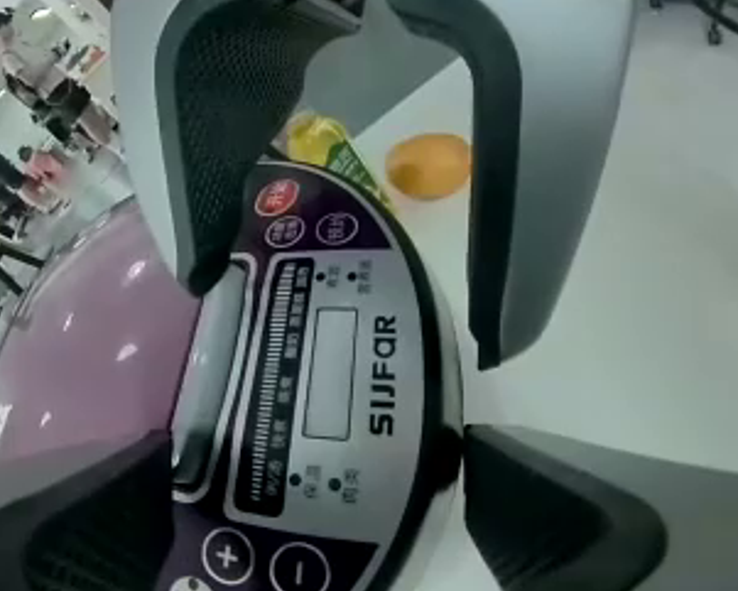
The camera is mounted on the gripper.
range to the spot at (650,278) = 27 centimetres
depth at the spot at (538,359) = 28 centimetres
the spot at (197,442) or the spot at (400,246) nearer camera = the spot at (197,442)
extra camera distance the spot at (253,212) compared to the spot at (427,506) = 6 centimetres
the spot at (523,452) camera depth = 6 centimetres
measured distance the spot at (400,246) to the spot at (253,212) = 7 centimetres
